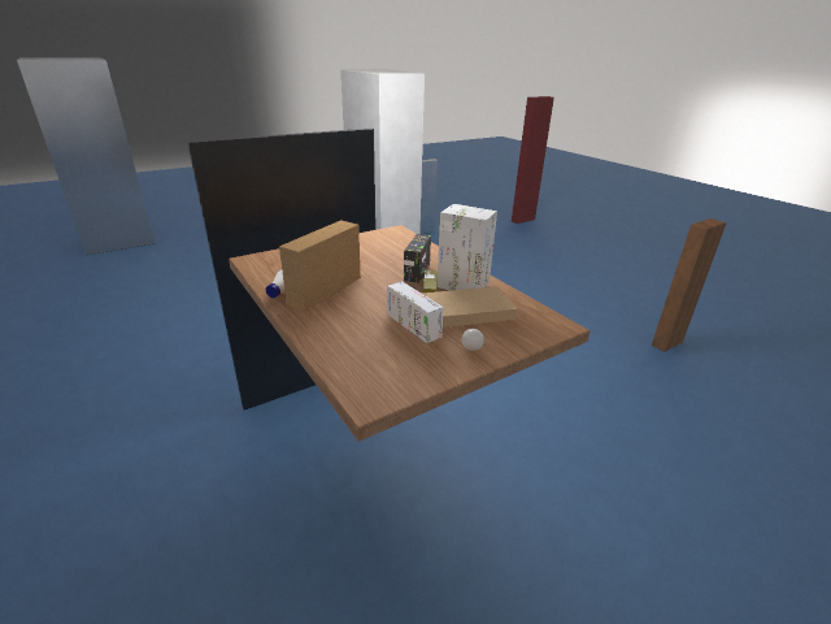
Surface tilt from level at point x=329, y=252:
90°
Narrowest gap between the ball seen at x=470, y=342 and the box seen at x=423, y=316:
4.6 centimetres
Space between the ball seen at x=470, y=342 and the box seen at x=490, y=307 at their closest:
6.3 centimetres
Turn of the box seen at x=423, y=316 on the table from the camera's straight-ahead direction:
38°
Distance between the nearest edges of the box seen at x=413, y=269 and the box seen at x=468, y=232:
4.6 centimetres
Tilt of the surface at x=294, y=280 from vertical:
0°
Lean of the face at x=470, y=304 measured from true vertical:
90°
